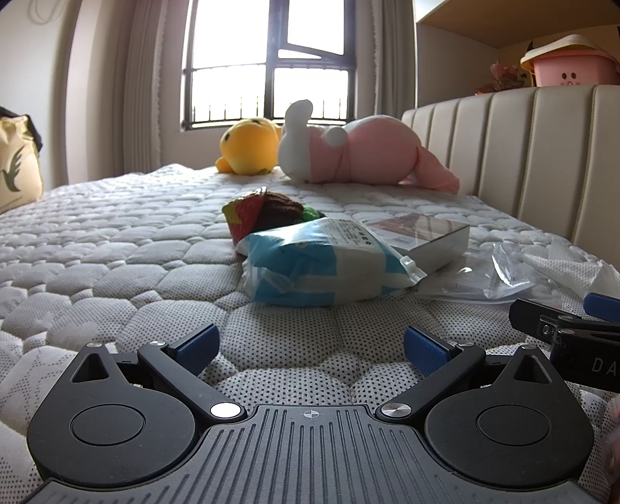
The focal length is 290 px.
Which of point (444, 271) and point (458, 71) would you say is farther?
point (458, 71)

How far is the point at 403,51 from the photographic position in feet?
5.46

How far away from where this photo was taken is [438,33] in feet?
3.52

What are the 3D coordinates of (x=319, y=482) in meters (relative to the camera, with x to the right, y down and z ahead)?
(0.002, 0.041, 0.040)

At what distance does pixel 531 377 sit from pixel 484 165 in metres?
0.78

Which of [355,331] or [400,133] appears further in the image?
[400,133]

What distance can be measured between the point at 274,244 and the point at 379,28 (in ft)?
7.43

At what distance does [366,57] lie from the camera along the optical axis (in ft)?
5.87

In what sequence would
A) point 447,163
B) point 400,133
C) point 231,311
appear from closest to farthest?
point 231,311 → point 400,133 → point 447,163

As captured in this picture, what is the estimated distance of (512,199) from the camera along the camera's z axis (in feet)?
1.86

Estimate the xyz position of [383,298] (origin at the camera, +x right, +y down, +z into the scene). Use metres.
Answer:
(0.053, 0.031, 0.205)

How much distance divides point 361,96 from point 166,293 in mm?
2157

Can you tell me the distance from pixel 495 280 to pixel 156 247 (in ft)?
1.18

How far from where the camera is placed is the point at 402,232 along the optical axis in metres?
0.26

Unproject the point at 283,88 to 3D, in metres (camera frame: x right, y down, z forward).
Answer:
(-0.207, -1.286, 1.964)

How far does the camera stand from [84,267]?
9.51 inches

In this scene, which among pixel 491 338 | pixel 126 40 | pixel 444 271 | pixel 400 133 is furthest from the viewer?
pixel 126 40

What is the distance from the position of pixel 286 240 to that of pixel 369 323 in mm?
77

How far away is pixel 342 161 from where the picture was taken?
72.2 centimetres

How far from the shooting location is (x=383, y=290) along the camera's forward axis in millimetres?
197

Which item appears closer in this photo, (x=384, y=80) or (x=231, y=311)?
(x=231, y=311)

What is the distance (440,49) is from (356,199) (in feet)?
4.10

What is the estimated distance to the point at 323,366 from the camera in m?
0.14
